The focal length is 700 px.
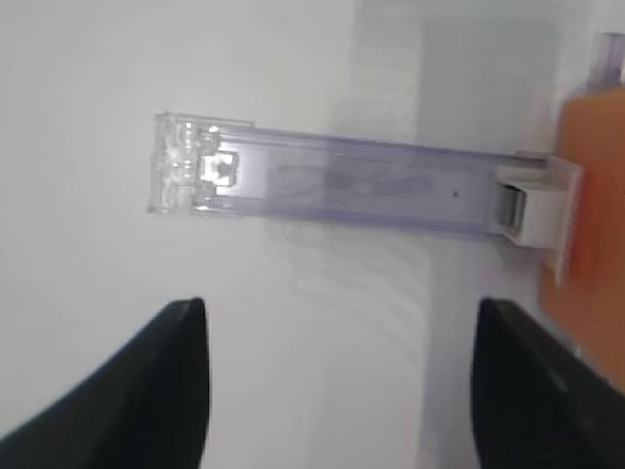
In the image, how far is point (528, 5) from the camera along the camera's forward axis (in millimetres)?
259

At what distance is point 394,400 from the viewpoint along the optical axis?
29.8cm

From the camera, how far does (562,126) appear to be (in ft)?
0.860

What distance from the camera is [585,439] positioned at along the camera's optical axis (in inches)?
3.05

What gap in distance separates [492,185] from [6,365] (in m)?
0.209

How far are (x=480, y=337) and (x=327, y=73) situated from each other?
0.175 m

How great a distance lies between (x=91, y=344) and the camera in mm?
296

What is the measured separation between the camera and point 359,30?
0.264 metres

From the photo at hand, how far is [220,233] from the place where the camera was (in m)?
0.285

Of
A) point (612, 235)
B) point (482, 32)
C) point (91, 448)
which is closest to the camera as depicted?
point (91, 448)

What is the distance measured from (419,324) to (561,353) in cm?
19.4

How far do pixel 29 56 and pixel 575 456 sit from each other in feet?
0.837

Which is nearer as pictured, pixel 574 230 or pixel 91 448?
pixel 91 448

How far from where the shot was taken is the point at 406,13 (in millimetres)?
262

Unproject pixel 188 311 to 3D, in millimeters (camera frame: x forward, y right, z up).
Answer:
(111, -19, -12)

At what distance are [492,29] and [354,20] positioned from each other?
0.053m

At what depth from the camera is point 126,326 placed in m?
0.294

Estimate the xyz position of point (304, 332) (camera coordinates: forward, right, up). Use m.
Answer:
(0.293, -0.003, -0.040)

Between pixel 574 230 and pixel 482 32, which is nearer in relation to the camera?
pixel 574 230

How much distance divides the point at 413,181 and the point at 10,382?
183 mm

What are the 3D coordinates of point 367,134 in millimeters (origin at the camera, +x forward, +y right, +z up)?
(273, 22, 39)

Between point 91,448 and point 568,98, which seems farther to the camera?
point 568,98

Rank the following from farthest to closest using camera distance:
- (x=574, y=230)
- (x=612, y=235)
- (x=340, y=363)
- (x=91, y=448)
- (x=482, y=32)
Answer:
(x=340, y=363) → (x=482, y=32) → (x=574, y=230) → (x=612, y=235) → (x=91, y=448)
